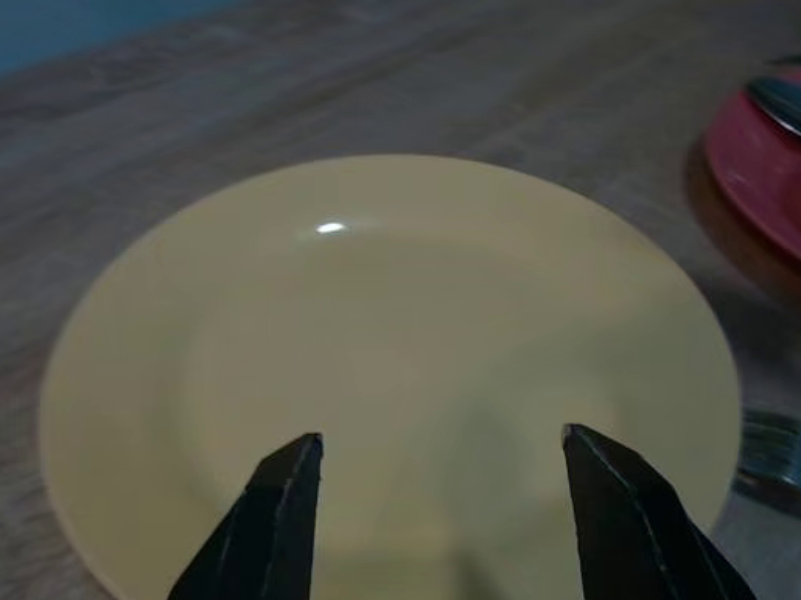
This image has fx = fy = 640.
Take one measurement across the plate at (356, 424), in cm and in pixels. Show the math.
Real size ≈ 19.0 cm
Edge pixels: (41, 424), (738, 424)
Size in the image = 738 − 41 = 697 px
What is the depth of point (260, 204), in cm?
23.9
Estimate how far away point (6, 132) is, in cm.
31.0
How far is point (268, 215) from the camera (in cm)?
23.8
